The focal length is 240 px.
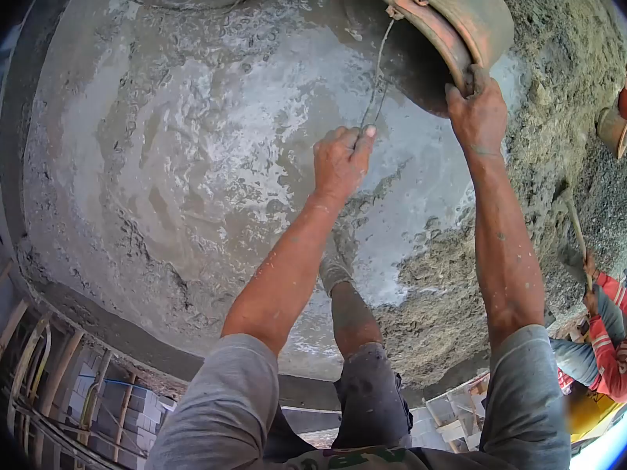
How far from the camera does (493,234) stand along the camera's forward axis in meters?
0.222

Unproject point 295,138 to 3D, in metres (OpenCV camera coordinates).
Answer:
(-0.040, -0.205, 0.486)

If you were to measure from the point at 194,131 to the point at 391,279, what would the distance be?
654 millimetres

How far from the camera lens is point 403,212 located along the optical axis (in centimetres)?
57.3

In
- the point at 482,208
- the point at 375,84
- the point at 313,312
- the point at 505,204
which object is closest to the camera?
the point at 505,204

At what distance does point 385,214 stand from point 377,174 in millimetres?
103

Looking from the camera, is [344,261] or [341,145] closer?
[341,145]

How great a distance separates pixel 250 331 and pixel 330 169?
0.758 ft

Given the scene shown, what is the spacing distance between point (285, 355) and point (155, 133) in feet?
2.783

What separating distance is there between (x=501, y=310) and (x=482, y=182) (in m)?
0.154

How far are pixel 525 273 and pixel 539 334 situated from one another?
0.235 feet

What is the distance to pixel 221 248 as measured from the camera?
0.623m

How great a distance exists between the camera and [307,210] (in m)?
0.327

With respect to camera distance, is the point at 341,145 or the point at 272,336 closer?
the point at 272,336

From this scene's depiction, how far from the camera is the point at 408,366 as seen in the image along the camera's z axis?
94.3 cm

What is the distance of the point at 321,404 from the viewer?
88.3 cm

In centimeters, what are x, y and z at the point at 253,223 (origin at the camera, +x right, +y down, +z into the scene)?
(-15.0, -2.8, 59.0)

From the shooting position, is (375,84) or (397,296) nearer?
(375,84)

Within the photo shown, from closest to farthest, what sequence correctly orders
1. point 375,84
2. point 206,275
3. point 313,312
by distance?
point 375,84 < point 206,275 < point 313,312

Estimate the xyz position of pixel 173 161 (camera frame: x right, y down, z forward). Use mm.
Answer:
(-338, -175, 492)

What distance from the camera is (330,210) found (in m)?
0.320

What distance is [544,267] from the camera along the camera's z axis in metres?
0.927

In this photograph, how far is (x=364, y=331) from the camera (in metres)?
0.465
